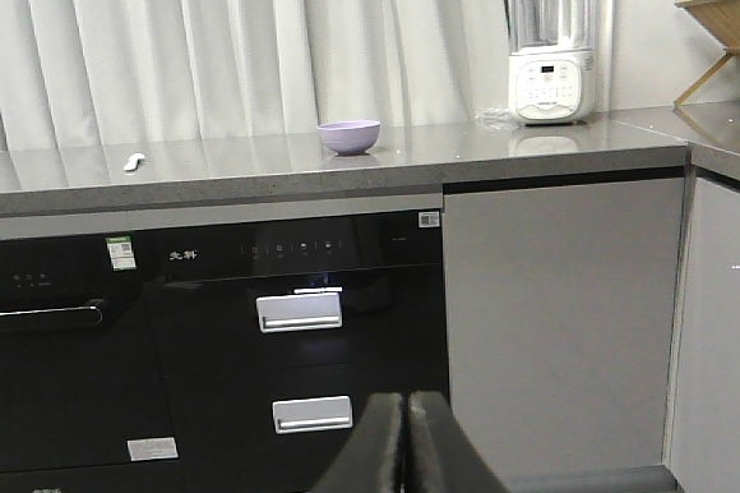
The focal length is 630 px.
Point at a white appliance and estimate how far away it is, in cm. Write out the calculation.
Location: (551, 84)
Opposite edges: (510, 59), (593, 59)
Span in pixels = 593 − 510 = 83 px
Actual span ≈ 18.8 cm
Distance = focal length × actual span ÷ span in pixels = 630 × 18.8 ÷ 83 = 142.7 cm
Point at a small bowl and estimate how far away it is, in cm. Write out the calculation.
Location: (347, 136)
Opposite edges: (321, 140), (378, 134)
Span in pixels = √((378 − 321)² + (140 − 134)²) = 57 px
Actual span ≈ 11.6 cm
Distance = focal length × actual span ÷ span in pixels = 630 × 11.6 ÷ 57 = 128.2 cm
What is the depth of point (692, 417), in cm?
124.9
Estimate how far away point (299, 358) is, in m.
1.302
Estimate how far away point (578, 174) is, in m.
1.177
